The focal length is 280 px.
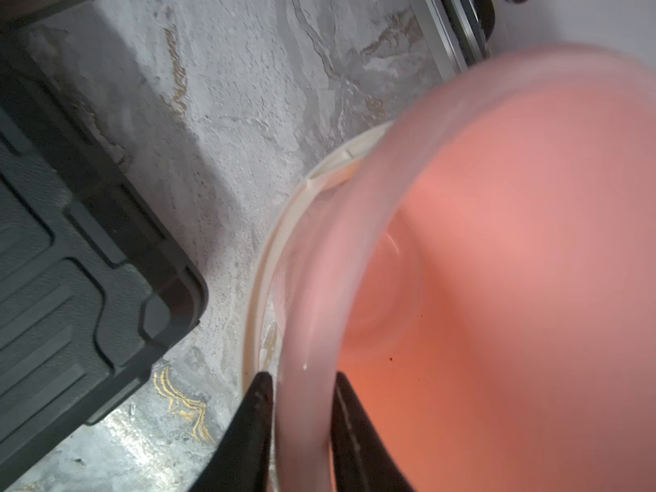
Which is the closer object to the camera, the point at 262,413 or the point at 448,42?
the point at 262,413

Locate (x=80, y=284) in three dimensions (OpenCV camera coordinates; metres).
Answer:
(-0.124, 0.018, 0.127)

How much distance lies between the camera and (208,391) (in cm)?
22.4

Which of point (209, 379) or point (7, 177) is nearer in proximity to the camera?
point (7, 177)

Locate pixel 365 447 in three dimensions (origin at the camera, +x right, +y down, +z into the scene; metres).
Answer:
(0.008, 0.044, 0.067)

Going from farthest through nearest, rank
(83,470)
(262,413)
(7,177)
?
1. (83,470)
2. (7,177)
3. (262,413)

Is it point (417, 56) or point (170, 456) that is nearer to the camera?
point (170, 456)

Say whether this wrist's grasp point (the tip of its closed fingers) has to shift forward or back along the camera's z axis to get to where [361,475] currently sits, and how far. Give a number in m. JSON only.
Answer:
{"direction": "back", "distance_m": 0.035}

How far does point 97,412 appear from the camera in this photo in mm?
142

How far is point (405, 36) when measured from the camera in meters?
0.254

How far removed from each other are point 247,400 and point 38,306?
0.128 m

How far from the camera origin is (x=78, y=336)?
0.422 ft

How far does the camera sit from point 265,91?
0.215m

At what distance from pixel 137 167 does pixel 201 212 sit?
54mm

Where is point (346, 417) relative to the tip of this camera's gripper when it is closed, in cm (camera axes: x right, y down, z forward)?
(1.4, -0.6, -2.4)

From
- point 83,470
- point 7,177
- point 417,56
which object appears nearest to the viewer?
point 7,177

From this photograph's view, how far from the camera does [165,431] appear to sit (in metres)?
0.215

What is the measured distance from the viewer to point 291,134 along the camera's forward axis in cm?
22.7

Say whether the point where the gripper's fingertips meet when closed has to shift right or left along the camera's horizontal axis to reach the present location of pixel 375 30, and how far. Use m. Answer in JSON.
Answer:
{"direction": "right", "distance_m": 0.051}

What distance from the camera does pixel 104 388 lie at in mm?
137

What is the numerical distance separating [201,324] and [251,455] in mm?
178

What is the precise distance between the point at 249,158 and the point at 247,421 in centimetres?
18.7

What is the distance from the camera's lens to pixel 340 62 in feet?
0.781

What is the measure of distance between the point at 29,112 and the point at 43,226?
0.171 ft

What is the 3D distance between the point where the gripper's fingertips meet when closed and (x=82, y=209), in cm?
13.2

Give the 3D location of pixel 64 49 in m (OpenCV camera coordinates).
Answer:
(-0.182, -0.127, 0.168)

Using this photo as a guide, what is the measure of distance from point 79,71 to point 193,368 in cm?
22.2
